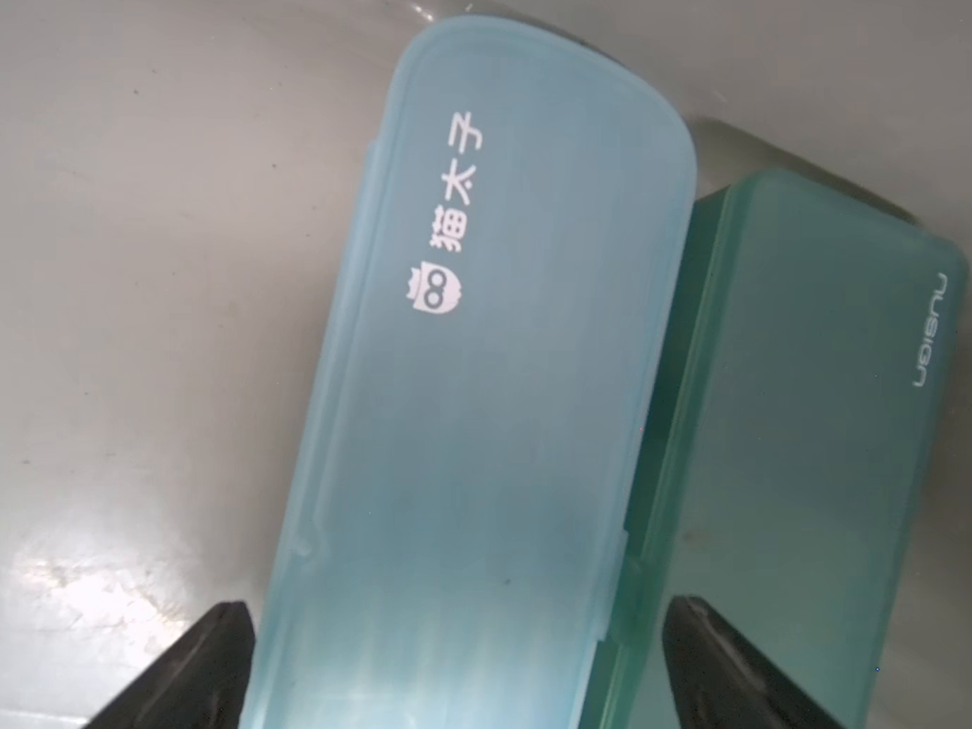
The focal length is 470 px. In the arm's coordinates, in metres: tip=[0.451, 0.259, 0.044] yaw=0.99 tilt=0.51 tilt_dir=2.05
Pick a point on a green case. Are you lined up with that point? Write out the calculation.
Green case: at (797, 421)
Going straight down, the gripper lands at: (473, 634)
Error right in the picture ≈ 0.074 m
Error up in the picture ≈ 0.039 m
Picture right, in the arm's axes = (cos(yaw), sin(yaw)) = (cos(0.99), sin(0.99)) = (0.549, 0.836)
Picture up, in the arm's axes = (-sin(yaw), cos(yaw)) = (-0.836, 0.549)
Move = error right × picture right + error up × picture up = 0.074 × (0.549, 0.836) + 0.039 × (-0.836, 0.549) = (0.008, 0.083) m
Goal = tip + move = (0.451, 0.259) + (0.008, 0.083) = (0.459, 0.342) m
Distance to move = √(0.008² + 0.083²) = 0.083 m
Lined up (within 0.02 m)? 0.083 ≥ 0.02, so no
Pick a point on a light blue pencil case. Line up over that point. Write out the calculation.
Light blue pencil case: at (505, 383)
Going straight down, the gripper lands at: (473, 634)
Error right in the picture ≈ 0.007 m
Error up in the picture ≈ 0.046 m
Picture right, in the arm's axes = (cos(yaw), sin(yaw)) = (cos(0.99), sin(0.99)) = (0.549, 0.836)
Picture up, in the arm's axes = (-sin(yaw), cos(yaw)) = (-0.836, 0.549)
Move = error right × picture right + error up × picture up = 0.007 × (0.549, 0.836) + 0.046 × (-0.836, 0.549) = (-0.035, 0.031) m
Goal = tip + move = (0.451, 0.259) + (-0.035, 0.031) = (0.416, 0.290) m
Distance to move = √((-0.035)² + 0.031²) = 0.047 m
Already lined up (within 0.02 m)? 0.047 ≥ 0.02, so no
